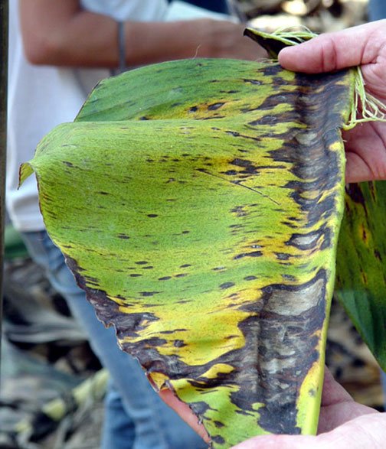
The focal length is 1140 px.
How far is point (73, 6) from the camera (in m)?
1.301
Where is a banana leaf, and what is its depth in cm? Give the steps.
Pixel: (207, 230)
Opposite edges: (168, 62), (260, 432)
Span in pixels = √((260 − 168)² + (432 − 62)²) = 381 px
Real span ≈ 26.8 cm
Depth = focal length × real span / span in pixels = 1140 × 26.8 / 381 = 80.2 cm
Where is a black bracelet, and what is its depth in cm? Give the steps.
Pixel: (122, 46)
Opposite edges: (121, 21), (122, 72)
Span in pixels = √((122 − 121)² + (72 − 21)²) = 51 px
Real span ≈ 6.0 cm
Depth = focal length × real span / span in pixels = 1140 × 6.0 / 51 = 134.1 cm
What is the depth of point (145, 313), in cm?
76.8
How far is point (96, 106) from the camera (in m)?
0.911
